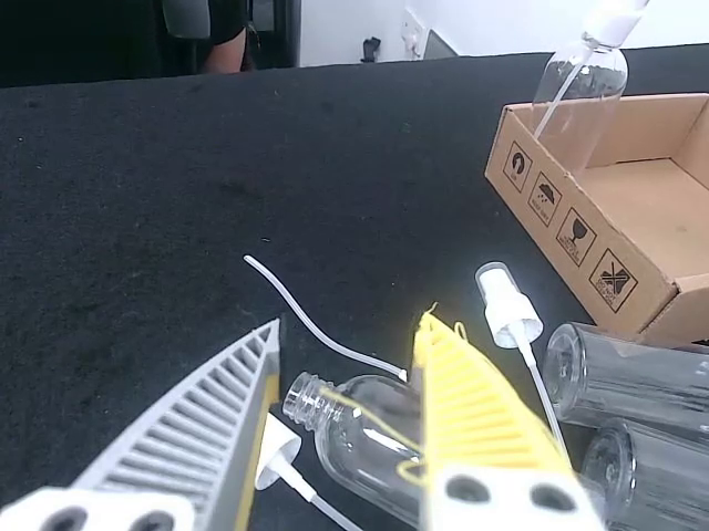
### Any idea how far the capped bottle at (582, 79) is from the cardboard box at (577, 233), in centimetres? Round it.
9 centimetres.

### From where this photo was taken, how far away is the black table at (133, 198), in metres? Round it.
0.32 metres.

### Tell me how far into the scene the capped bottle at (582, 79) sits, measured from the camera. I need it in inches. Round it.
11 inches.

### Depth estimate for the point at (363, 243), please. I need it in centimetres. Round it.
30 centimetres.

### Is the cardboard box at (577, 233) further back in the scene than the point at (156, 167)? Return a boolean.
False

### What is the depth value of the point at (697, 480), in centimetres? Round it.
18 centimetres.

